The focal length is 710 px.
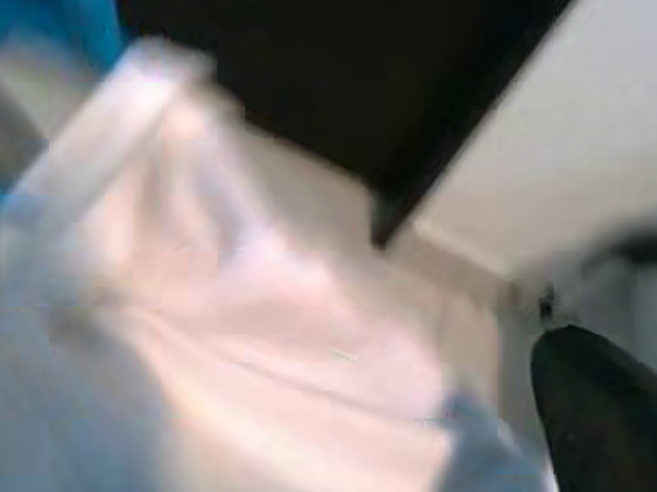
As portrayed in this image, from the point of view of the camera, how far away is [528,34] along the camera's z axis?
94.6 cm

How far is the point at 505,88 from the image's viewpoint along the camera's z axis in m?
0.994

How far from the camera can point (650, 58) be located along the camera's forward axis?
942mm

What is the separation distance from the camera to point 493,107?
3.347 feet
